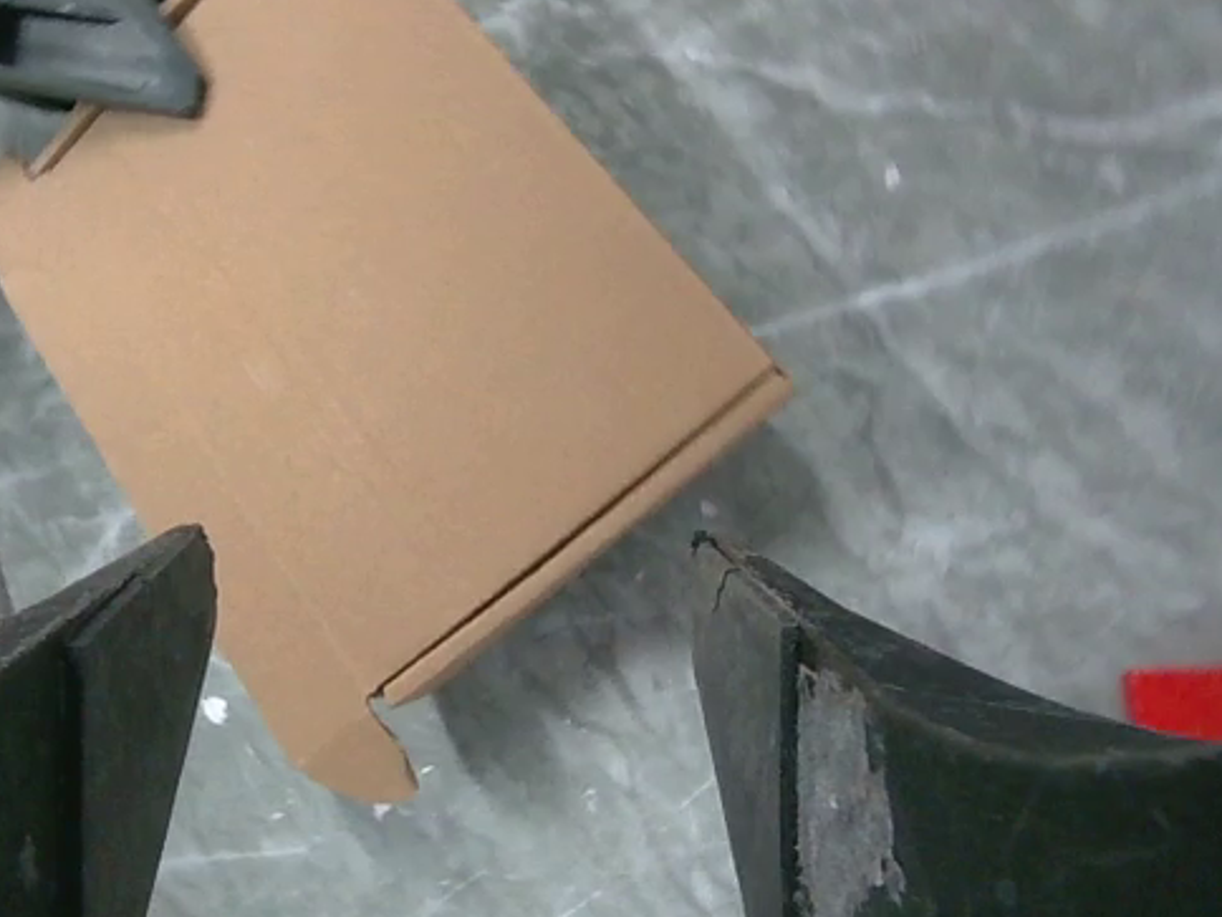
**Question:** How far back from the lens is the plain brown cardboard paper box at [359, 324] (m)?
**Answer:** about 0.27 meters

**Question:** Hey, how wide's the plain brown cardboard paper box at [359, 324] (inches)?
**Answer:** about 6 inches

